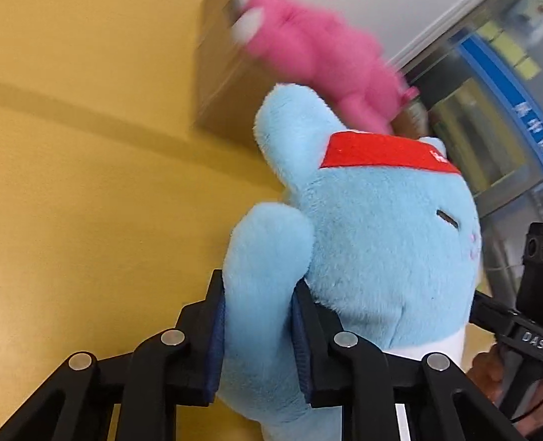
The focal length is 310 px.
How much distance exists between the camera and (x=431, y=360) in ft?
0.221

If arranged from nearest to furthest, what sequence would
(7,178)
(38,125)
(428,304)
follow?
(428,304) < (7,178) < (38,125)

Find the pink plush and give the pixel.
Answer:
(311, 54)

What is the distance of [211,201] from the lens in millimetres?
232

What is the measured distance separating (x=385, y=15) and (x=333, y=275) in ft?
3.795

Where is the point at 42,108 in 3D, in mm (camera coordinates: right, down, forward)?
(-159, -75, 160)

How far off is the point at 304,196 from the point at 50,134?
17.1 cm

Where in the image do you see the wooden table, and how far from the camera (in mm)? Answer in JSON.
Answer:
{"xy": [11, 179], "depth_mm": 131}

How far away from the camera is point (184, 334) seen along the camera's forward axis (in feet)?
0.253

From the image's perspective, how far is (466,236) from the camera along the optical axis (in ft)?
0.347

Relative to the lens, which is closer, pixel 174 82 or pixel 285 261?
pixel 285 261

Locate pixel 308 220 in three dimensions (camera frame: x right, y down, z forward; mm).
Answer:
(13, 0, 107)

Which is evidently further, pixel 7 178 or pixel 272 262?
pixel 7 178

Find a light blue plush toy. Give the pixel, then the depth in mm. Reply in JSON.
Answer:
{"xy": [366, 254], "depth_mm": 98}

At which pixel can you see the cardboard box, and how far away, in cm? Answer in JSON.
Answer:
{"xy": [221, 70], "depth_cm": 23.9}

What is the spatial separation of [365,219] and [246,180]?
0.583ft

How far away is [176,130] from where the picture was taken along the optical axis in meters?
0.237

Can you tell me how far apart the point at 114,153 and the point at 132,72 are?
0.312ft

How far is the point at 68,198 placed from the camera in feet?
0.507

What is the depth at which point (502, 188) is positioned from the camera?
80.4cm

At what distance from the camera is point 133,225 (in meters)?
0.179
